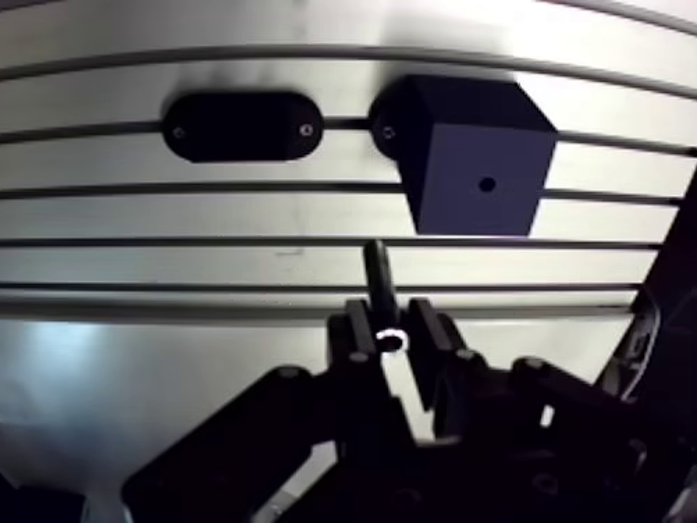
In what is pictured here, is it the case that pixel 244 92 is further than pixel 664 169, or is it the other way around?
pixel 664 169

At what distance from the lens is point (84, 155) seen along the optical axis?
0.34 meters

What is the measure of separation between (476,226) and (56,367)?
0.42 meters

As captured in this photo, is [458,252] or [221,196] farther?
[458,252]

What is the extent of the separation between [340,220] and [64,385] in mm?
349

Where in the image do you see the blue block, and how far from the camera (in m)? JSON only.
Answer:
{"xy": [473, 152], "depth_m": 0.283}

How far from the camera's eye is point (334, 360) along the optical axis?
0.14m

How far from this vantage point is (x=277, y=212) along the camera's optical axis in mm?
386

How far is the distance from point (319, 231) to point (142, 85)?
0.549 feet

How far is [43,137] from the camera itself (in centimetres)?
32.9

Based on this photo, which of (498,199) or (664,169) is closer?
(498,199)

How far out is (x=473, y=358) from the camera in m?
0.14

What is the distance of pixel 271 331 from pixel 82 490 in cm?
47.9

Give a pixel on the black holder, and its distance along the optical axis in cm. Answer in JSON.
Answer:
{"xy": [241, 124], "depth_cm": 32.1}

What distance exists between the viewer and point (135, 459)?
0.60 meters

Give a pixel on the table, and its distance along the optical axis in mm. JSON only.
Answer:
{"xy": [54, 377], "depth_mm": 486}

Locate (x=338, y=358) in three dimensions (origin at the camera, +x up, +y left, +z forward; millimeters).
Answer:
(-26, 2, 141)

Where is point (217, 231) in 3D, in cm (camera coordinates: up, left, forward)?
(2.3, 9.8, 39.4)

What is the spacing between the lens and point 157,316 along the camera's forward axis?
1.444ft

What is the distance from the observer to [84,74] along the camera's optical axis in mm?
299
